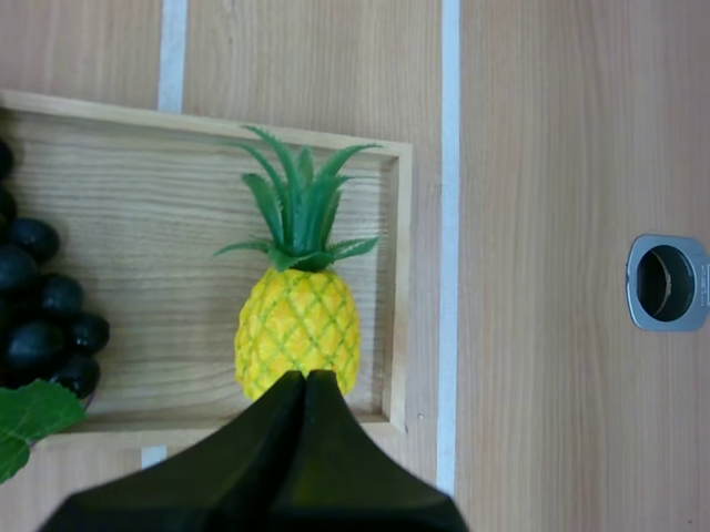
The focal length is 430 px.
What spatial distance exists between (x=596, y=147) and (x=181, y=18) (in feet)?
0.897

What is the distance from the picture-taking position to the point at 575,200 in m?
0.289

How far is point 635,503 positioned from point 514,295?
17.3 cm

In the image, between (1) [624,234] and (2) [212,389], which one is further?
(1) [624,234]

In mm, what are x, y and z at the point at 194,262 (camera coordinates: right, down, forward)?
(-84, -4, 222)

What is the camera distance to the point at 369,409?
242 mm

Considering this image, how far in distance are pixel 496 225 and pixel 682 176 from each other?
16.0 cm

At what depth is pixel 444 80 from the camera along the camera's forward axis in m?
0.268

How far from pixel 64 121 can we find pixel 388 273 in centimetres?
17.8

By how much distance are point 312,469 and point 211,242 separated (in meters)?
0.182

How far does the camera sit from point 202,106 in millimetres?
233

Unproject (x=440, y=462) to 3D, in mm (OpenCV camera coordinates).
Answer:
(51, 118, 261)

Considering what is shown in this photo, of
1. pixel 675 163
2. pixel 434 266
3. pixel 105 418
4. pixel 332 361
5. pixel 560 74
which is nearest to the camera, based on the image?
pixel 332 361

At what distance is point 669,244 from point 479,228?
15.2cm

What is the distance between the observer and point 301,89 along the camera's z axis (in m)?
0.246

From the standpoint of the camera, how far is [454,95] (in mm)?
270

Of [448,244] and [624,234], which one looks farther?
[624,234]

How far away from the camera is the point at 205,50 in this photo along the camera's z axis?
234 millimetres

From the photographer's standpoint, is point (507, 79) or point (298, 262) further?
point (507, 79)

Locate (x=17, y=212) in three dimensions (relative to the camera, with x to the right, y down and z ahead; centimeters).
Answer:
(-15.6, -2.7, 19.5)

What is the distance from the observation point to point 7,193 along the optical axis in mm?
190

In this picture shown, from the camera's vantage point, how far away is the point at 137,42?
226 mm

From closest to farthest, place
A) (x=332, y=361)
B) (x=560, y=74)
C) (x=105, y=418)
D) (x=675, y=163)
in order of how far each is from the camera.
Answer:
1. (x=332, y=361)
2. (x=105, y=418)
3. (x=560, y=74)
4. (x=675, y=163)
